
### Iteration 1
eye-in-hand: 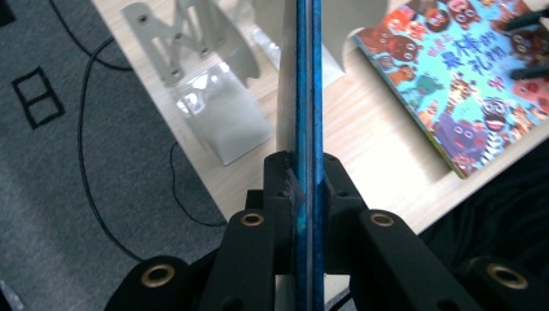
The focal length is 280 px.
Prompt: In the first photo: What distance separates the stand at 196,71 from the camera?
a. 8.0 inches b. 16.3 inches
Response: b. 16.3 inches

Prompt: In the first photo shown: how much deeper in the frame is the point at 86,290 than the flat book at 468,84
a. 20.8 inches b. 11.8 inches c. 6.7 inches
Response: a. 20.8 inches


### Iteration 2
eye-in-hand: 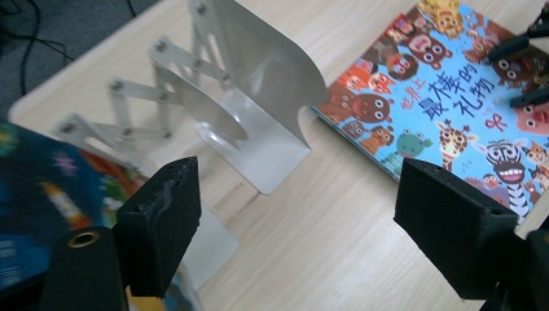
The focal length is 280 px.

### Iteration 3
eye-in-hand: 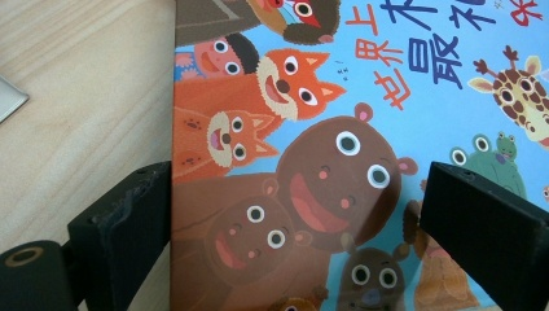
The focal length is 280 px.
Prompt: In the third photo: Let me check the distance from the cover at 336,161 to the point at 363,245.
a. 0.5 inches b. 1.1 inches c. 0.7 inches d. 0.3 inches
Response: b. 1.1 inches

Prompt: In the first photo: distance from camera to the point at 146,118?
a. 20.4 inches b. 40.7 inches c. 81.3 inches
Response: b. 40.7 inches

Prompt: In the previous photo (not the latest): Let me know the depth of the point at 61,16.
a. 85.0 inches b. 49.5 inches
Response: b. 49.5 inches

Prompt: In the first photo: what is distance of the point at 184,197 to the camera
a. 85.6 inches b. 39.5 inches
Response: b. 39.5 inches

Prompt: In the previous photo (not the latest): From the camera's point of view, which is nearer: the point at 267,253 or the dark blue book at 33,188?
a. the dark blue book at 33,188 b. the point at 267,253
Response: a. the dark blue book at 33,188

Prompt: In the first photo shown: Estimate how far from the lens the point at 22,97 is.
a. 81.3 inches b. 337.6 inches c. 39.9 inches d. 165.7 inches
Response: c. 39.9 inches

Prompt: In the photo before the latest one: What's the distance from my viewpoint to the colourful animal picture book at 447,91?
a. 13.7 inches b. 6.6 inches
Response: a. 13.7 inches

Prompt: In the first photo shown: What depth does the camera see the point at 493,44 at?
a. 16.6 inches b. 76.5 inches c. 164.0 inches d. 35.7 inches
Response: a. 16.6 inches

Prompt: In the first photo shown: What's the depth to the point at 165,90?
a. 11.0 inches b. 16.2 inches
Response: b. 16.2 inches

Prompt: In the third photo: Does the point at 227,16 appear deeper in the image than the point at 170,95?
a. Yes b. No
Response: b. No

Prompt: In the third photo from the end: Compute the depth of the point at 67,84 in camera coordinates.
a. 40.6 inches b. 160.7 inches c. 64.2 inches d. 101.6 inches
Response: a. 40.6 inches

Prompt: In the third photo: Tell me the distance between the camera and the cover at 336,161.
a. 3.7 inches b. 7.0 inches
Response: a. 3.7 inches

